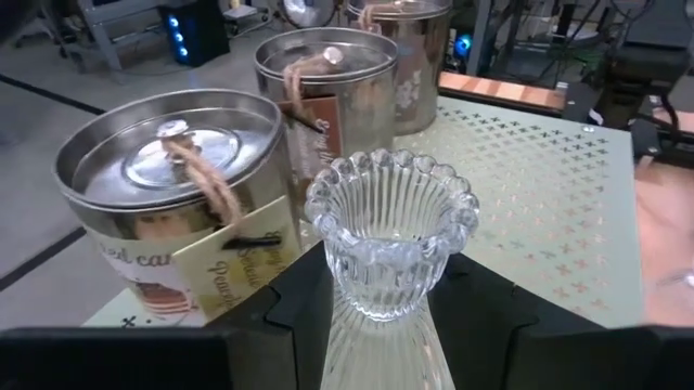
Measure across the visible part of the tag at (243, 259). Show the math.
Actual span ≈ 3.4 cm
Edges: (189, 288), (296, 232)
Span in pixels = √((296 − 189)² + (288 − 232)²) = 121 px
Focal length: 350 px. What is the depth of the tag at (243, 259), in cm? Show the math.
Distance from the camera = focal length × actual span ÷ span in pixels = 350 × 3.4 ÷ 121 = 9.8 cm
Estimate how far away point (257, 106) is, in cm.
13.1
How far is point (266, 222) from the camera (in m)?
0.101
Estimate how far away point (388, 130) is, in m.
0.189
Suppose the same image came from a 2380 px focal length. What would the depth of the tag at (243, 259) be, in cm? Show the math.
Distance from the camera = focal length × actual span ÷ span in pixels = 2380 × 3.4 ÷ 121 = 66.9 cm
